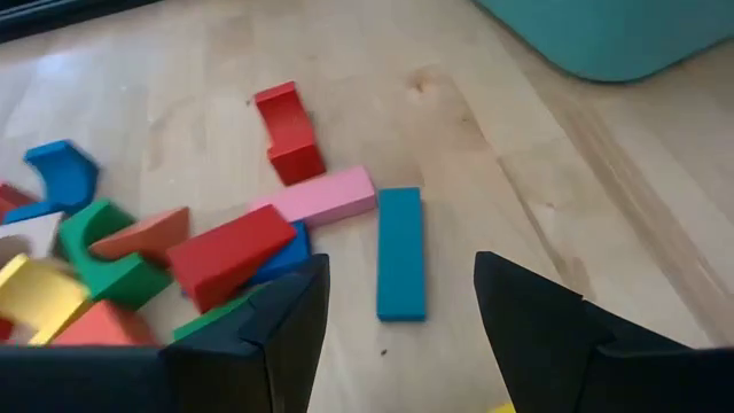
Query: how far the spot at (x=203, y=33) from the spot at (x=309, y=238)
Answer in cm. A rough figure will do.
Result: It's about 25 cm.
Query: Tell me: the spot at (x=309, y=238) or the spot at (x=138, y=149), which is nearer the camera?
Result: That's the spot at (x=309, y=238).
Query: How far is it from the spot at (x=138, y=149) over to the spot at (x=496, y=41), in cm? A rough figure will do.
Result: Estimated: 29 cm.
